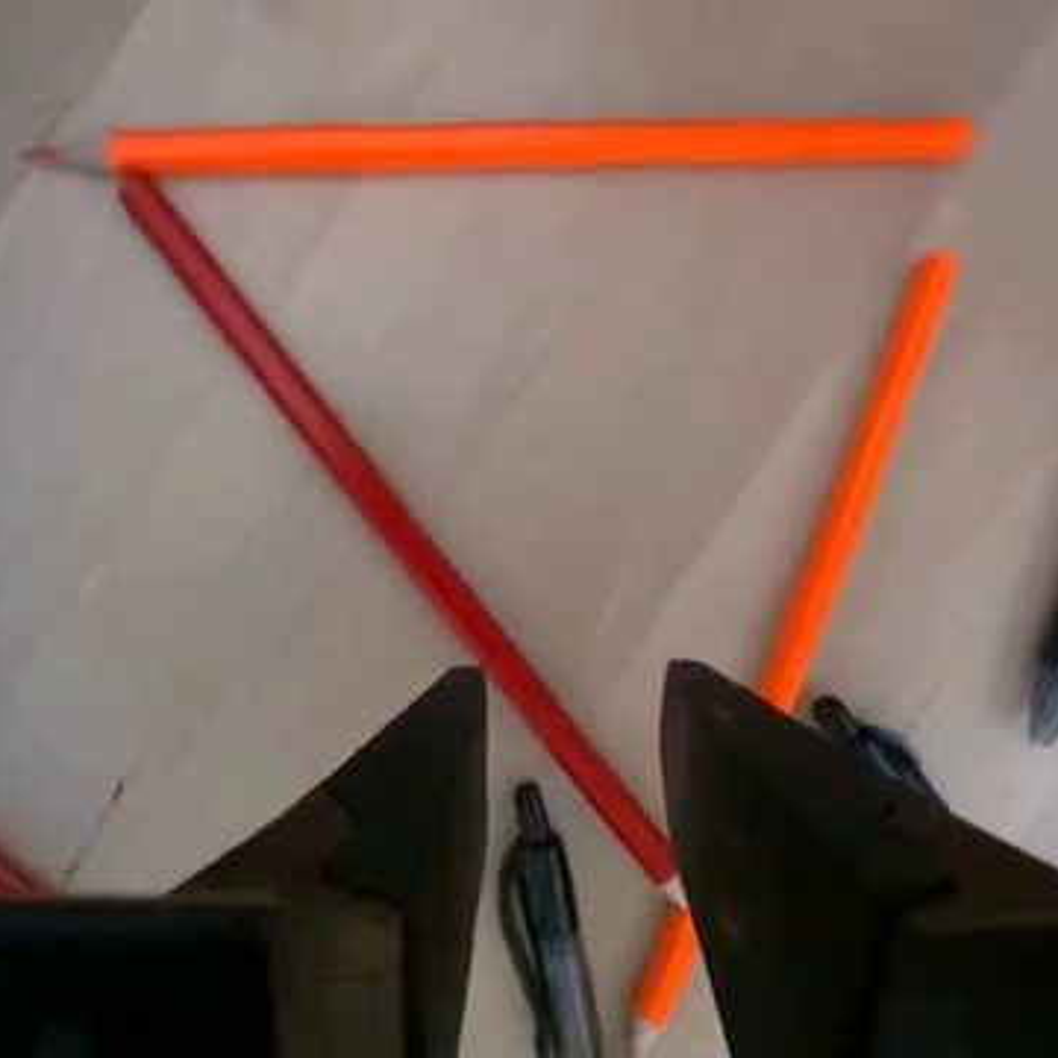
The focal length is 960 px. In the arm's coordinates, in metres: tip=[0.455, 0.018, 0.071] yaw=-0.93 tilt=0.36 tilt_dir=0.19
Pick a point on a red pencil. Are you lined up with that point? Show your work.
Red pencil: pixel (368, 504)
Where the gripper would land: (462, 633)
Offset right in the picture ≈ -0.017 m
Offset up in the picture ≈ 0.024 m
Picture right, in the arm's axes = (cos(yaw), sin(yaw)) = (cos(-0.93), sin(-0.93)) = (0.598, -0.802)
Picture up, in the arm's axes = (-sin(yaw), cos(yaw)) = (0.802, 0.598)
Move = offset right · picture right + offset up · picture up = -0.017 · (0.598, -0.802) + 0.024 · (0.802, 0.598) = (0.009, 0.028) m
Target = tip + move = (0.455, 0.018) + (0.009, 0.028) = (0.464, 0.046) m
Distance to move = √(0.009² + 0.028²) = 0.029 m
Lined up (within 0.02 m)? 0.029 ≥ 0.02, so no
